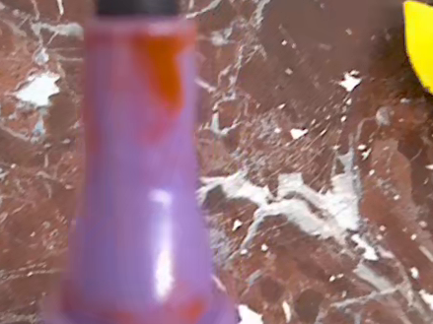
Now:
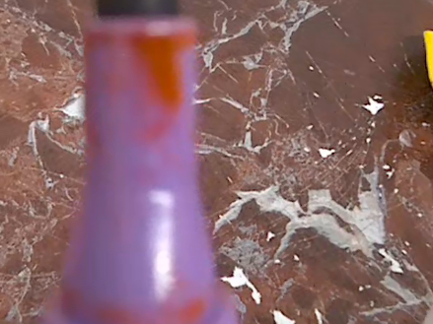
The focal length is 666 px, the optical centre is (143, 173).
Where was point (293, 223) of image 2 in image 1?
[261, 209]
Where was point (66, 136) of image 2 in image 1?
[19, 122]
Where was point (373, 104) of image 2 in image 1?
[349, 80]
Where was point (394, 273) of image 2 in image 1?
[367, 260]
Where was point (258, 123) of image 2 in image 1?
[226, 103]
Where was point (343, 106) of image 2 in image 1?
[318, 83]
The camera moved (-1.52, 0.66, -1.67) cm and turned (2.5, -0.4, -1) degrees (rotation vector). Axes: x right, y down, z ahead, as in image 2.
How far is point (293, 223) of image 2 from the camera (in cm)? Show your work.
Match in image 1: (261, 209)
Lens distortion: small
Corrected for the turn = (261, 209) rotated by (-2.5, 0.4, 1) degrees = (265, 240)
Parallax in x = 265 − 293 = -28 px
Pixels from centre = 265 − 143 = 122 px
Depth = (focal length × move right − pixels from centre × move ahead) / parallax = (666 × (-1.52) − 122 × (-1.67)) / (-28) = (-1012.32 − (-203.74)) / (-28) = -808.58 / (-28) = 28.9 cm
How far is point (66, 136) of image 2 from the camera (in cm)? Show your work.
Match in image 1: (19, 122)
Lens distortion: small
Corrected for the turn = (19, 122) rotated by (-2.5, 0.4, 1) degrees = (25, 149)
Parallax in x = 25 − 66 = -41 px
Pixels from centre = 25 − 143 = -118 px
Depth = (focal length × move right − pixels from centre × move ahead) / parallax = (666 × (-1.52) − (-118) × (-1.67)) / (-41) = (-1012.32 − 197.06) / (-41) = -1209.38 / (-41) = 29.5 cm
